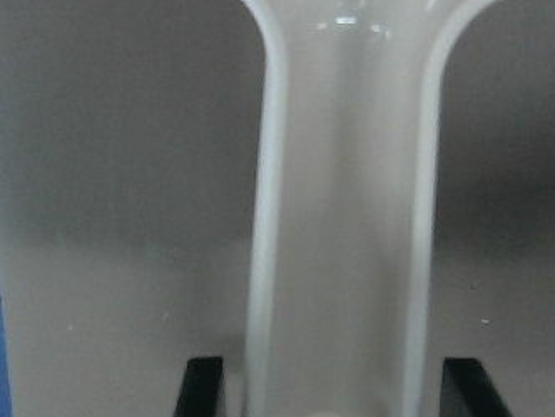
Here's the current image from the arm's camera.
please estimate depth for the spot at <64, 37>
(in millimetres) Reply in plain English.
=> Roughly 200 millimeters.
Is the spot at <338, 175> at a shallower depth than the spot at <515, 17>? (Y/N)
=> Y.
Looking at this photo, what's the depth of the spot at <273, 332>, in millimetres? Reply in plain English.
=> It's 155 millimeters away.
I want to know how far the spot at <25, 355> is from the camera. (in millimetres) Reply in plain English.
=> Estimated at 224 millimeters.
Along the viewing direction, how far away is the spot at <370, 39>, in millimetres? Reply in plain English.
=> I'd estimate 157 millimeters.
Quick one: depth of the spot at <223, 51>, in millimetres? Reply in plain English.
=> The depth is 200 millimeters.
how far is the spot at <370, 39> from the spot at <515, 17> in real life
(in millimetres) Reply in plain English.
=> The distance is about 57 millimeters.
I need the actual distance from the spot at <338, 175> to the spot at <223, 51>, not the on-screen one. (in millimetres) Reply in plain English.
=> Roughly 58 millimeters in a straight line.
